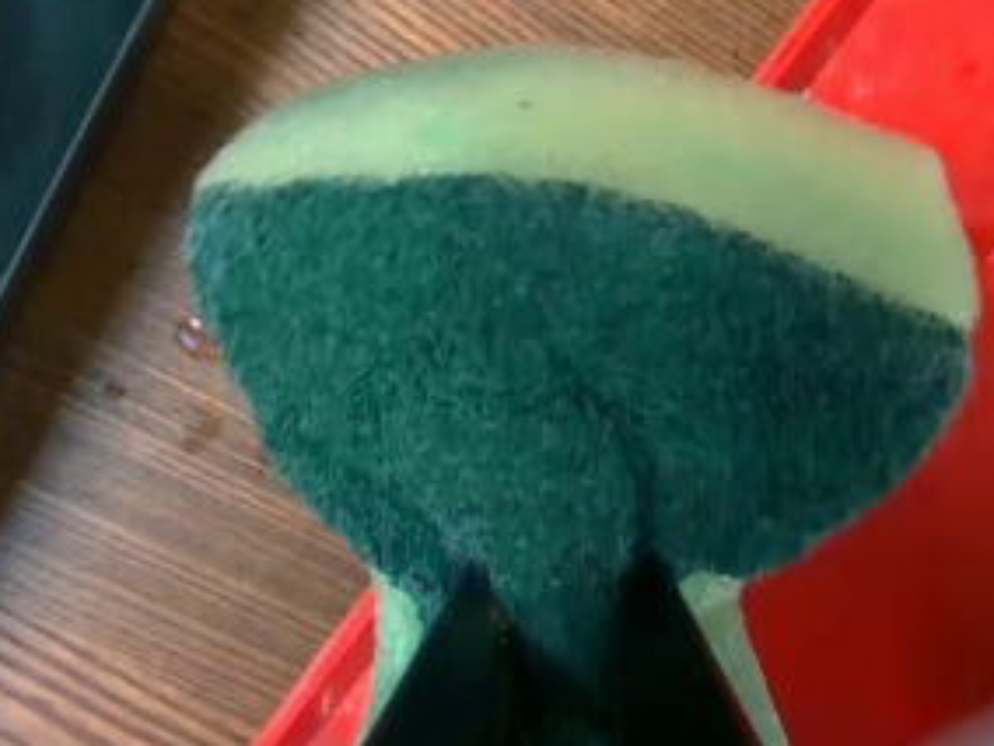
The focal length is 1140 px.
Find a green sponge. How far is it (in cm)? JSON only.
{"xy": [589, 278], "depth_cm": 8.4}
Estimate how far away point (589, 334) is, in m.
0.085
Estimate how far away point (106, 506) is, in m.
0.245
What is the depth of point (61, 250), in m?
0.236
